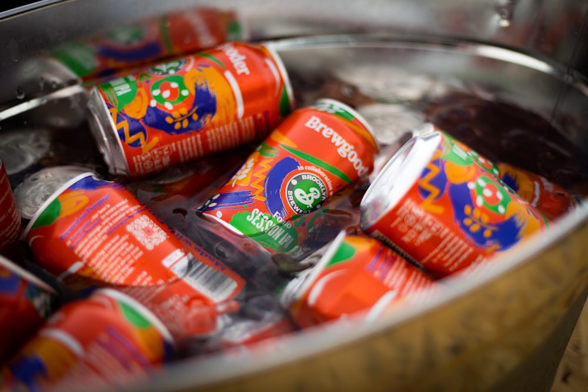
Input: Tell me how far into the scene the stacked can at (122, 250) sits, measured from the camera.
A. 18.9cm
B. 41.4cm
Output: B. 41.4cm
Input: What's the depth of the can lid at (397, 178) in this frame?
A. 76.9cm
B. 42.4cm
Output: B. 42.4cm
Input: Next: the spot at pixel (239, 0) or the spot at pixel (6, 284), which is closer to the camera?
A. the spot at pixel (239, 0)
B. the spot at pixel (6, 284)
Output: B. the spot at pixel (6, 284)
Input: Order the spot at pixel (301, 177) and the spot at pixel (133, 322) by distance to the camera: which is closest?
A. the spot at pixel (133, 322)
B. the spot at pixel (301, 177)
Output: A. the spot at pixel (133, 322)
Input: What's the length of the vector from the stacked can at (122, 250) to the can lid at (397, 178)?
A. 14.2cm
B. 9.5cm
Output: A. 14.2cm
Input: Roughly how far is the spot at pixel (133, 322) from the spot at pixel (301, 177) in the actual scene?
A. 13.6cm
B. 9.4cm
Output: A. 13.6cm
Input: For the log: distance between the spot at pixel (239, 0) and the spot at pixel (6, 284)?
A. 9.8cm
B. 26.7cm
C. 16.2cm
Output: B. 26.7cm
